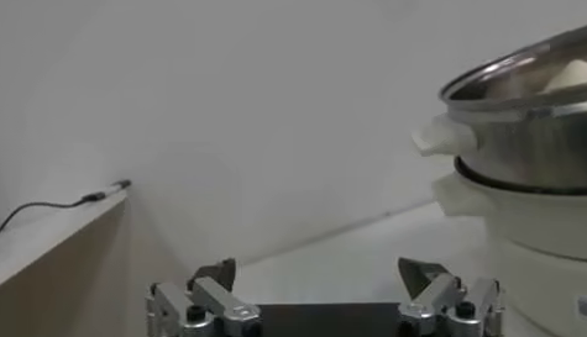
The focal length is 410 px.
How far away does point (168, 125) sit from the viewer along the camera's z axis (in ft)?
2.306

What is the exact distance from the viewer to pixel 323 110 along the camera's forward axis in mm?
681

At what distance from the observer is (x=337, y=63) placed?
0.661 m

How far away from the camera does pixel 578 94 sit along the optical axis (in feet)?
0.797

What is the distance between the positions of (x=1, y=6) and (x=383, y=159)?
691 millimetres

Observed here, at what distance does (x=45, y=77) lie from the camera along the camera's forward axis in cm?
69.8

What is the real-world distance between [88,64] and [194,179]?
263 mm

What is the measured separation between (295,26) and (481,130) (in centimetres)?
41.3

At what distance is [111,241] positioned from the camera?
2.494 feet

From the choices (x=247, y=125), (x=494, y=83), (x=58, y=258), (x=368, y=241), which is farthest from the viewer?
(x=58, y=258)

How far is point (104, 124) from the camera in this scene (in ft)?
2.329

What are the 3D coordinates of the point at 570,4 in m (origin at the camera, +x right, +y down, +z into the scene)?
(0.429, -0.254, 0.620)

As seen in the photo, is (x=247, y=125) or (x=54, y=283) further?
(x=54, y=283)

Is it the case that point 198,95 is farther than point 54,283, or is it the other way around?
point 54,283

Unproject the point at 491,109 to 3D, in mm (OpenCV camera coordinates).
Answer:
(146, -44, 298)

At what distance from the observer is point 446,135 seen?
0.343m

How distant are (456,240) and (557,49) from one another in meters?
0.265

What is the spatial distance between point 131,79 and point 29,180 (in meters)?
0.280

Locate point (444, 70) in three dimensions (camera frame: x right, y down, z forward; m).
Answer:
(0.245, -0.158, 0.655)

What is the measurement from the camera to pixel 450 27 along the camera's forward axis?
63.8 centimetres

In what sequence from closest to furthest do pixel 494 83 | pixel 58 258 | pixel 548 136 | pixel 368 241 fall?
pixel 548 136 → pixel 494 83 → pixel 368 241 → pixel 58 258

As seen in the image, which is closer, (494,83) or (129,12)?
(494,83)

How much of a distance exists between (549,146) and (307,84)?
1.470ft
